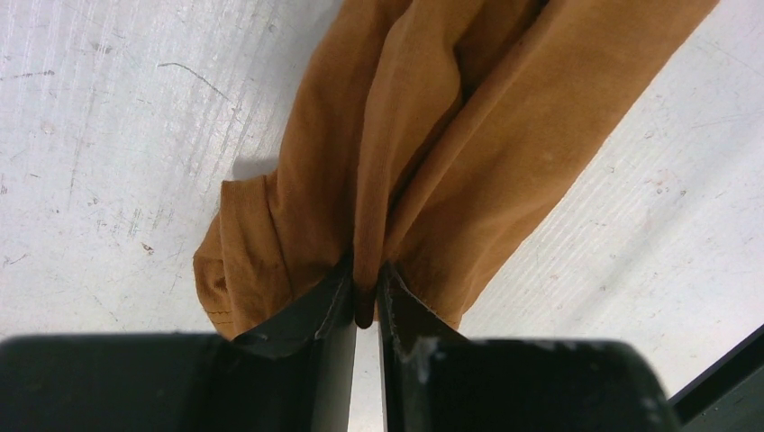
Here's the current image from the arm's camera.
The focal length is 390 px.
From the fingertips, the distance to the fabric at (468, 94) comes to 0.07 m.
